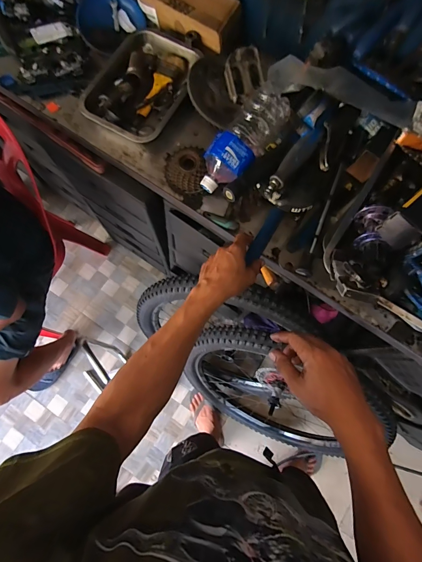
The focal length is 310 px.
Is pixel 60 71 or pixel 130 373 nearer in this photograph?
pixel 130 373

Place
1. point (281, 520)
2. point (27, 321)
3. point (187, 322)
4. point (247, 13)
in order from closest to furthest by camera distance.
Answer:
1. point (281, 520)
2. point (187, 322)
3. point (247, 13)
4. point (27, 321)

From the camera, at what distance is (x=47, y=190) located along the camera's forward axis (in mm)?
1441

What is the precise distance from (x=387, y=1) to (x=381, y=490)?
2.317 ft

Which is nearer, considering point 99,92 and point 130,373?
point 130,373

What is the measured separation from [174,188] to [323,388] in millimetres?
461

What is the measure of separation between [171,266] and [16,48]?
0.737m

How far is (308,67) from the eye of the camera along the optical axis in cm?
60.3

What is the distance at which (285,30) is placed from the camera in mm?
638

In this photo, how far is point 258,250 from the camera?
582 millimetres

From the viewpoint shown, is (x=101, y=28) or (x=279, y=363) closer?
(x=279, y=363)

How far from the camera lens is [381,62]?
1.791 feet

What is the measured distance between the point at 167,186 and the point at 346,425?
52.2 cm

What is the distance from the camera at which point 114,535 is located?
23.1 centimetres

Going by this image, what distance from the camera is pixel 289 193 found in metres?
0.584

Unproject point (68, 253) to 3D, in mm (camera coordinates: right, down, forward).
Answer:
(-646, -124, 1423)

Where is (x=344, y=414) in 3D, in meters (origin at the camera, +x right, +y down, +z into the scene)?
(0.156, 0.156, 0.368)

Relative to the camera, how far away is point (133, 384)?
1.306 ft

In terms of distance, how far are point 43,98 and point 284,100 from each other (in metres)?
0.505

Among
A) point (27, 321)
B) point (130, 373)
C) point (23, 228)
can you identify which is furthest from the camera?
point (27, 321)

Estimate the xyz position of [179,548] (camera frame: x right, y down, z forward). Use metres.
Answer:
(-0.023, 0.190, 0.223)

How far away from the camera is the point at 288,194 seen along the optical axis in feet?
1.919

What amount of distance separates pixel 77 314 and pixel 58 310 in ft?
0.261
